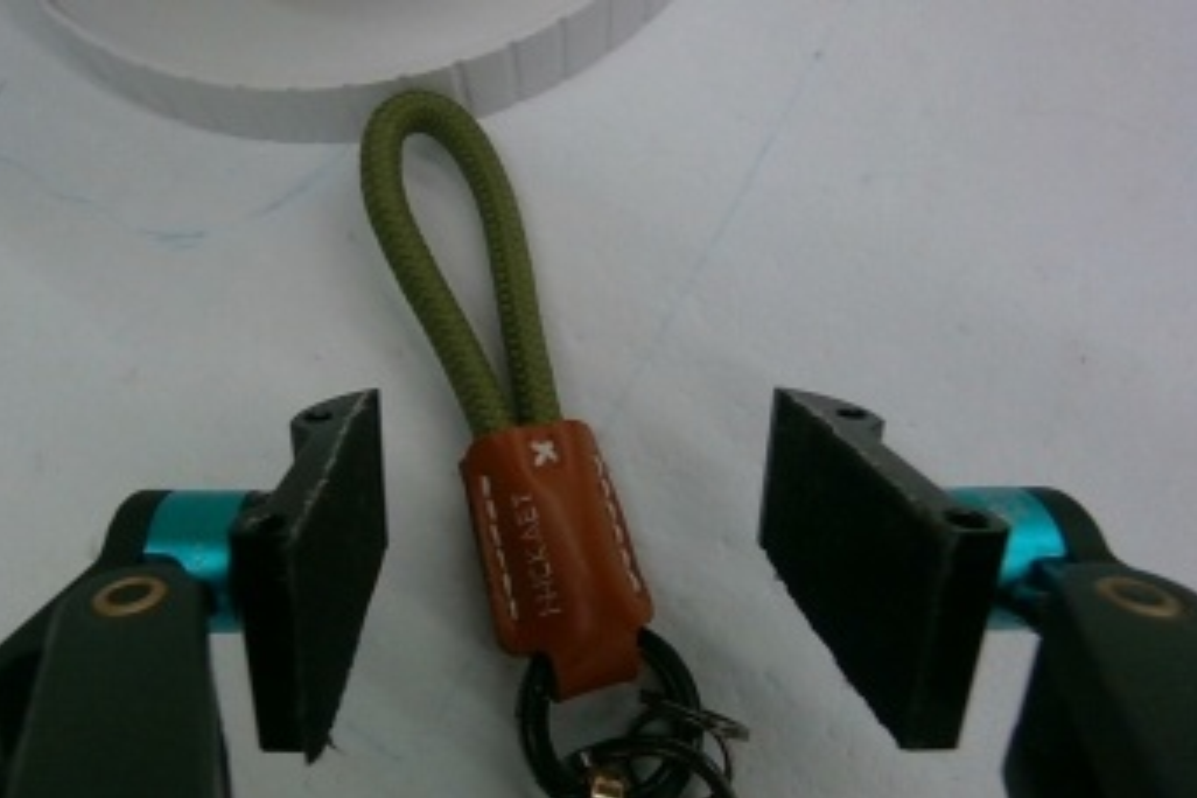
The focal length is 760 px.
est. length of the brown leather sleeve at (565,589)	39 mm
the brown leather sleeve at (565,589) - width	21 mm
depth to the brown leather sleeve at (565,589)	108 mm
